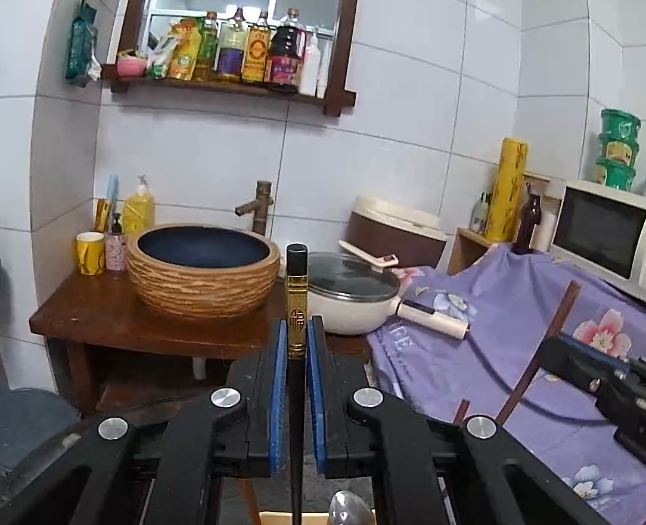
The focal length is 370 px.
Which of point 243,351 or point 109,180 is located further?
point 109,180

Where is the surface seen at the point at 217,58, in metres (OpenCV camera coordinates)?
(-0.287, -0.561, 0.864)

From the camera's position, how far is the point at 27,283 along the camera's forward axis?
0.640 m

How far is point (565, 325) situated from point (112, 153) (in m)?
1.367

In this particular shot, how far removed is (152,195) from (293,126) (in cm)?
48.1

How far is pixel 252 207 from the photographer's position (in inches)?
39.11

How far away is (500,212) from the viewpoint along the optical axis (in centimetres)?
113.4

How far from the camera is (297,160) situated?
109.6 centimetres

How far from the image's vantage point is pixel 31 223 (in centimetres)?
60.7

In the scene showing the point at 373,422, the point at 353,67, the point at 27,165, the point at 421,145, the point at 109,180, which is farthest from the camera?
the point at 421,145

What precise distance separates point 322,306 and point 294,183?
0.483m

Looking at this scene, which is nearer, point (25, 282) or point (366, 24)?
point (25, 282)

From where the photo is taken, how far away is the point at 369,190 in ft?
3.891

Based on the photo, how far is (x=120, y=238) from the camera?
90.0 cm

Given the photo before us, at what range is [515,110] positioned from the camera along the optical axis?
1.215 metres

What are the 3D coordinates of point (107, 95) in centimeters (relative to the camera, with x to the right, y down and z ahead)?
(-65.0, -49.9, 88.1)

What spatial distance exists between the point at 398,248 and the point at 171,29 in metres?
0.902

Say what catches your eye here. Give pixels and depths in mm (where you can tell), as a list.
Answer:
- woven basin [204, 273]: 703 mm
- purple flowered cloth [508, 357]: 788 mm
- microwave [615, 244]
- white pot [353, 297]: 781 mm
- black chopstick [296, 309]: 115 mm
